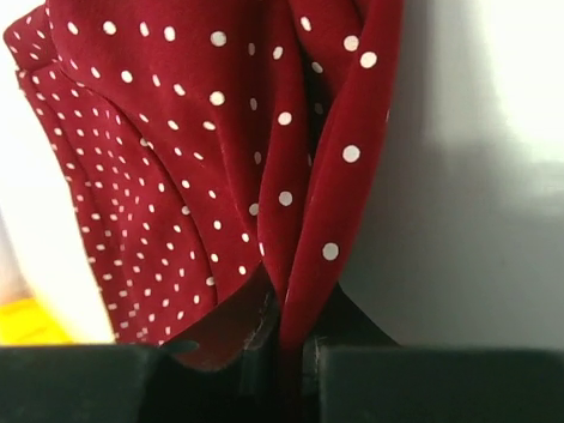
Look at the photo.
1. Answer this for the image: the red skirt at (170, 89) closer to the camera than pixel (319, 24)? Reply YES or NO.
NO.
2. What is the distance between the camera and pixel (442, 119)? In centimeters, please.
11.1 centimeters.
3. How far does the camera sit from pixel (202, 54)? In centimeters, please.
13.6 centimeters.
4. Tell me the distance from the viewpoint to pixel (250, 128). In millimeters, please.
143 millimeters.
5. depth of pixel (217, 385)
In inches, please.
1.8 inches.
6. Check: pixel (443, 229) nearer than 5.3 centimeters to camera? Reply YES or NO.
NO.
